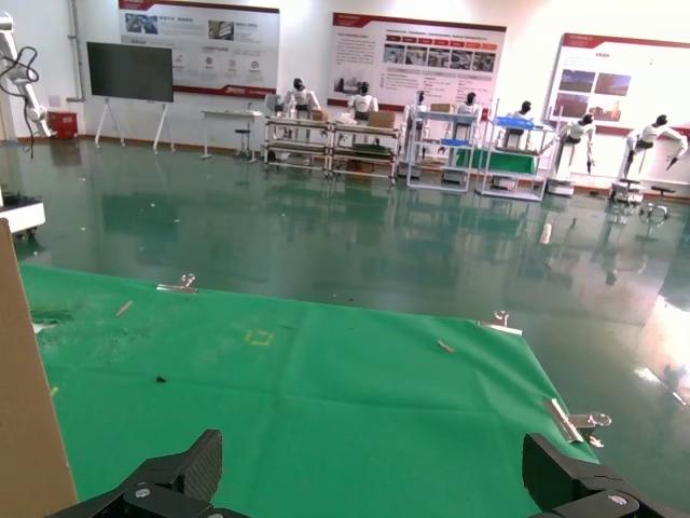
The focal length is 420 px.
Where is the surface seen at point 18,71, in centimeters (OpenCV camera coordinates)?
(-204.6, -118.3, 260.4)

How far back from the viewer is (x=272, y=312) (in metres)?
0.746

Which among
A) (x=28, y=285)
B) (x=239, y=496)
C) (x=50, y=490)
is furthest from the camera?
(x=28, y=285)

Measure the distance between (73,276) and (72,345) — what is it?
26.6 centimetres

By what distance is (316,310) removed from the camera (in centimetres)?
77.3

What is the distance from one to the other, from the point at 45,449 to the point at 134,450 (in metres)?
0.150

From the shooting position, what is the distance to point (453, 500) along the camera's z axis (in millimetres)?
404

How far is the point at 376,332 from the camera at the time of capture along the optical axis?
2.335 feet

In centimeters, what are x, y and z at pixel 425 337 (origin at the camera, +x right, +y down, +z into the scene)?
(13.1, 12.7, 71.0)

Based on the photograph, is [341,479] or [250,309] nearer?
[341,479]

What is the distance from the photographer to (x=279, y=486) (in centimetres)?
40.1

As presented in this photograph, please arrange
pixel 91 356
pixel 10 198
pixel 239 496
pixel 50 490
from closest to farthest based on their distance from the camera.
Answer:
1. pixel 50 490
2. pixel 239 496
3. pixel 91 356
4. pixel 10 198

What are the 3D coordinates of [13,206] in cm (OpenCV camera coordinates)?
(-219.6, -36.3, 274.8)

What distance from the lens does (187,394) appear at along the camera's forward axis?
0.515 metres

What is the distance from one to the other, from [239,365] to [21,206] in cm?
300.7

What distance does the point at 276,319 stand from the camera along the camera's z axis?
72.1cm

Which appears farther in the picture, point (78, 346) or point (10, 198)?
point (10, 198)

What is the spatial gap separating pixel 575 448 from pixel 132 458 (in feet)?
1.602

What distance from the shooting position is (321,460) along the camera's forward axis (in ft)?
1.437

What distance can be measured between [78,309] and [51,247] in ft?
9.053

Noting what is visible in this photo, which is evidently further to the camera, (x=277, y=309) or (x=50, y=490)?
(x=277, y=309)

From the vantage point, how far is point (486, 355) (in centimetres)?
67.1

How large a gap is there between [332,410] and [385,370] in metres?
0.120
